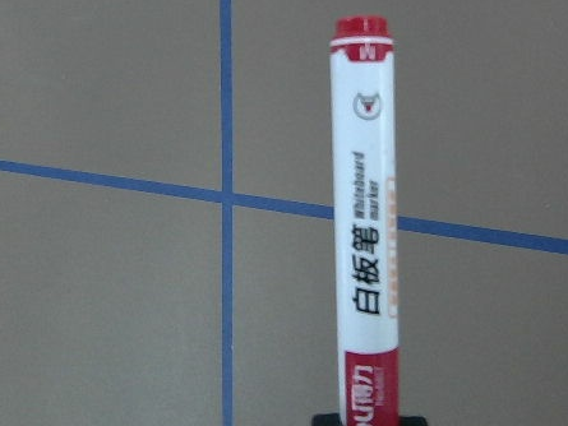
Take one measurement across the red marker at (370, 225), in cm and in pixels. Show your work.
Physical size: about 1.4 cm
Edge pixels: (334, 226), (396, 225)
Size in pixels = sqrt((396 - 334)^2 + (226 - 225)^2) = 62 px
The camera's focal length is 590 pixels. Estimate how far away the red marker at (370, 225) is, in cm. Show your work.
Distance = focal length * physical size / size in pixels = 590 * 1.4 / 62 = 13.3 cm
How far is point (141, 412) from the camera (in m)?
0.544
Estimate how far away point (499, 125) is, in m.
0.387
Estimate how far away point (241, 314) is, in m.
0.487
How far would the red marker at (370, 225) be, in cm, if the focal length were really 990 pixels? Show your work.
Distance = focal length * physical size / size in pixels = 990 * 1.4 / 62 = 22.4 cm
